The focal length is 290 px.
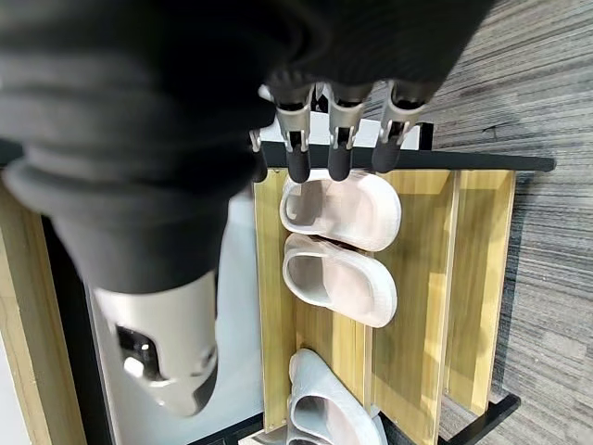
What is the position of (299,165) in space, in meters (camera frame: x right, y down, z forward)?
(0.010, -0.040, 0.167)

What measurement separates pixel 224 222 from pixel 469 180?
640 mm

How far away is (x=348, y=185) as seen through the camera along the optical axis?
0.358 m

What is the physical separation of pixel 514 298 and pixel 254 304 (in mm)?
559

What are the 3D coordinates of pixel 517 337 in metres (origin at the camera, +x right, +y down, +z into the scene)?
(0.507, 0.223, 0.627)

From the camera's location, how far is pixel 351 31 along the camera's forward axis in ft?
0.182

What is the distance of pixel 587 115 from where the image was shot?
49.6 centimetres

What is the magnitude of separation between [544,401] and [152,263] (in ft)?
2.780

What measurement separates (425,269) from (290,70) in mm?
497

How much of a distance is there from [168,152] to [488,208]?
66.4 centimetres

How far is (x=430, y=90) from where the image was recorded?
88mm

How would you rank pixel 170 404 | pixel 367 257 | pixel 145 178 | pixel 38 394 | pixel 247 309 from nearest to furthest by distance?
pixel 145 178 < pixel 170 404 < pixel 38 394 < pixel 367 257 < pixel 247 309

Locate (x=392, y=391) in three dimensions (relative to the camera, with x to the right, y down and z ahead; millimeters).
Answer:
(211, 303, 562)

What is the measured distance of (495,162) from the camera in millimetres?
451

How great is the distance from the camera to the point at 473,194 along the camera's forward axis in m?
0.572

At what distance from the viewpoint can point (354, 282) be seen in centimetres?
36.3

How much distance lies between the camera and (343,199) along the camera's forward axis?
37.1cm

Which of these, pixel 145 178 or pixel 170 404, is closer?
pixel 145 178

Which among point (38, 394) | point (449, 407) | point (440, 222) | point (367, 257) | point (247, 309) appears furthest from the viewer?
point (449, 407)

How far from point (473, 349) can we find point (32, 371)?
0.723m

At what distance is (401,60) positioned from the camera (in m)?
0.064

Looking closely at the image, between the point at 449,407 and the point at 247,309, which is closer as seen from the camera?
the point at 247,309

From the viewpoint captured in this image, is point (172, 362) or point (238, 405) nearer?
point (172, 362)
